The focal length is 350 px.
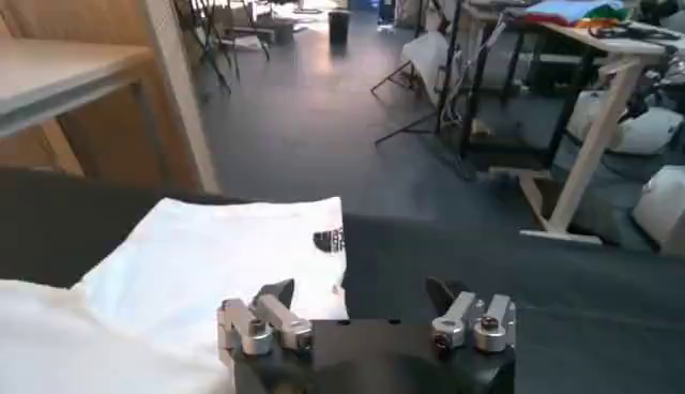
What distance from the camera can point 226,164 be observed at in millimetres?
2070

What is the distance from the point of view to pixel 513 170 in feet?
6.45

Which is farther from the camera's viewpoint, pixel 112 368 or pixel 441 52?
pixel 441 52

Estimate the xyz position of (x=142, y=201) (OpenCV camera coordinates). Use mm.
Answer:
(-205, 0, 351)

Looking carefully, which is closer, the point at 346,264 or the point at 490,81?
the point at 346,264

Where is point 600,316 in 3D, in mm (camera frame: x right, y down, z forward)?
(180, 80, 242)

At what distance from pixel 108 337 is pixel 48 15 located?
1307 millimetres

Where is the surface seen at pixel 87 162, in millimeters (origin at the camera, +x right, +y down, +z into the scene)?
(-935, -143, 1250)

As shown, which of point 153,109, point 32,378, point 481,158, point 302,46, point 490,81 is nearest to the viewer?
point 32,378

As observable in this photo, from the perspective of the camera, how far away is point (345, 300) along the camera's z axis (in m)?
0.25

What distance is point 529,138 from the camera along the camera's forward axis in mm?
2410

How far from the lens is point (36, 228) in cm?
31.6

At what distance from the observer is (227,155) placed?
2145mm

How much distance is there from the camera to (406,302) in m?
0.25

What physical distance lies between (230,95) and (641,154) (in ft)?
10.15

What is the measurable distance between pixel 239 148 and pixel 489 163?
5.051 feet

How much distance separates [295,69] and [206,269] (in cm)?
374.0

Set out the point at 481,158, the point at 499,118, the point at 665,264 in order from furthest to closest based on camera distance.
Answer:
the point at 499,118 > the point at 481,158 > the point at 665,264

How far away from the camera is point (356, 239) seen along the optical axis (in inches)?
12.16

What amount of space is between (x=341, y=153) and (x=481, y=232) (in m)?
1.90

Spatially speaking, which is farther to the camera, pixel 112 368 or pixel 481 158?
pixel 481 158

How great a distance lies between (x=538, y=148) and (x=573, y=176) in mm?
763

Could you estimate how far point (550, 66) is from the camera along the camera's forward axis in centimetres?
324.6
